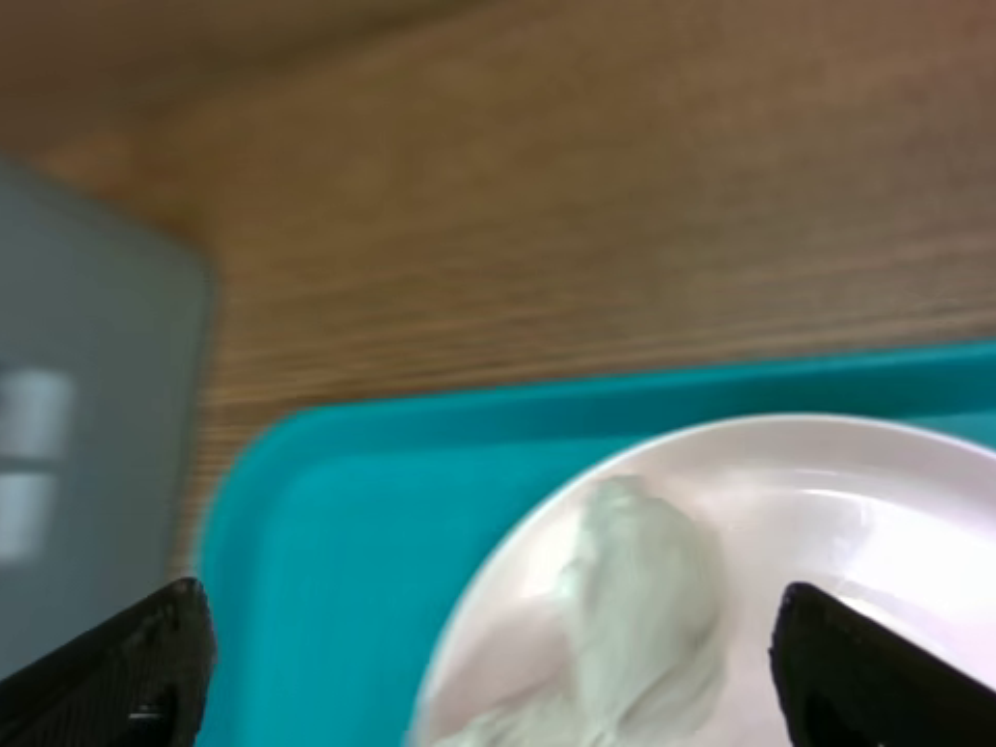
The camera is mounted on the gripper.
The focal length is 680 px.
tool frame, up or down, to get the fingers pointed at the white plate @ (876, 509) down
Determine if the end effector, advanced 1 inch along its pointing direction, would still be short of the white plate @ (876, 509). yep
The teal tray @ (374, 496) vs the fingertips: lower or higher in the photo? higher
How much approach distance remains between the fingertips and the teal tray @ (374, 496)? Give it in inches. 4.5
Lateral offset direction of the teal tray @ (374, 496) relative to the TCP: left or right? left
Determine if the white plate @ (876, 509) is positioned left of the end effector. nope
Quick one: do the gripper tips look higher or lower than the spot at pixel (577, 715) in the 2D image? higher
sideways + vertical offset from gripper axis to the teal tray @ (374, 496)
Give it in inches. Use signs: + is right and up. (-1.5, -2.4)
